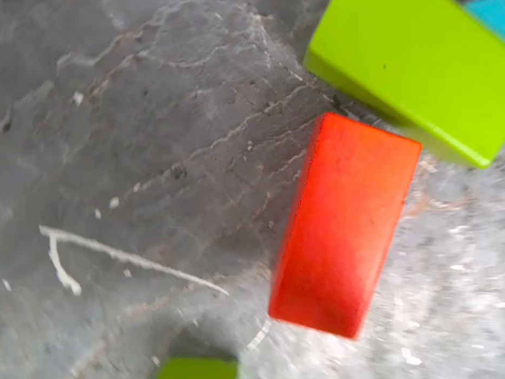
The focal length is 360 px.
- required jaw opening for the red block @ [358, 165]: 3 cm
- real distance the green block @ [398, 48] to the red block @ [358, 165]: 3 cm
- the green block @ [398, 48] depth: 9 cm
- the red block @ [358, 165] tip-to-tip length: 6 cm
